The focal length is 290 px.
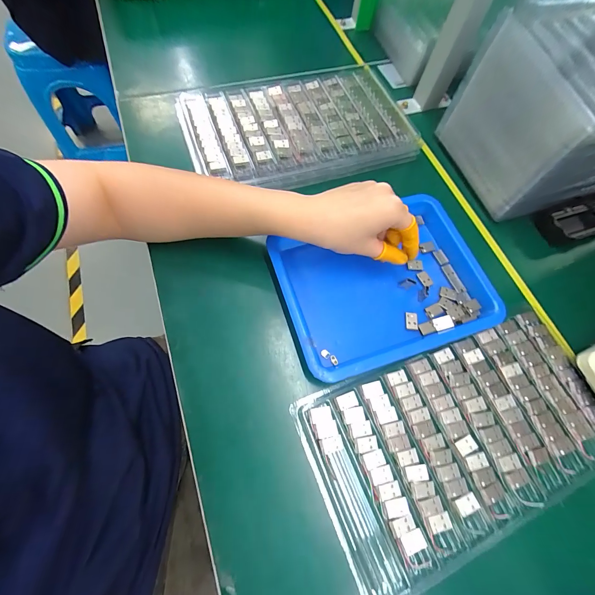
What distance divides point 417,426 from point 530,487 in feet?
0.349

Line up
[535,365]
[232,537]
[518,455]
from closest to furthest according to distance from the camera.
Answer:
1. [232,537]
2. [518,455]
3. [535,365]

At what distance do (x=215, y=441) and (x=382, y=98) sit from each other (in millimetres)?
479

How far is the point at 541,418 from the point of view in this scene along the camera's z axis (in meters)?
0.281

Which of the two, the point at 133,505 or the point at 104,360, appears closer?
the point at 133,505

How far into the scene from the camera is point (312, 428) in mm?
264

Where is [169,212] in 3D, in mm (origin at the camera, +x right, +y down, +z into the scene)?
(-125, -83, 287)

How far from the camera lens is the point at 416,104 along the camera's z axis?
45.0cm

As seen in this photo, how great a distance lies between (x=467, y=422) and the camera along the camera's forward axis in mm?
274

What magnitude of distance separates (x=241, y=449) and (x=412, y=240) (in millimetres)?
253

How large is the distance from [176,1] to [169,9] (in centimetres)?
2.6

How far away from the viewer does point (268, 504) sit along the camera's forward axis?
0.245 m

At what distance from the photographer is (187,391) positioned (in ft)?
0.896

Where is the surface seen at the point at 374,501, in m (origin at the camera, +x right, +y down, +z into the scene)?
(0.064, 0.170, 0.245)

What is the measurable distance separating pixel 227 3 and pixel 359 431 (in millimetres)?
776

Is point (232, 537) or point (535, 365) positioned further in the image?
point (535, 365)

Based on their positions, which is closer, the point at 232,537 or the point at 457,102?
the point at 232,537

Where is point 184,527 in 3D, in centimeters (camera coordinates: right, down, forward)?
(-14.1, 28.8, 36.7)

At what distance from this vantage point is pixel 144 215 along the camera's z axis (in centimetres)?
29.1

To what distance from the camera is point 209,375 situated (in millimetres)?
285

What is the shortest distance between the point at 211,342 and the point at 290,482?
0.147 meters

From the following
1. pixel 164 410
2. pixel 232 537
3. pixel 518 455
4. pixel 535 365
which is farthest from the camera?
pixel 164 410

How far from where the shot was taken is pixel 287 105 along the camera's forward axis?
1.311ft
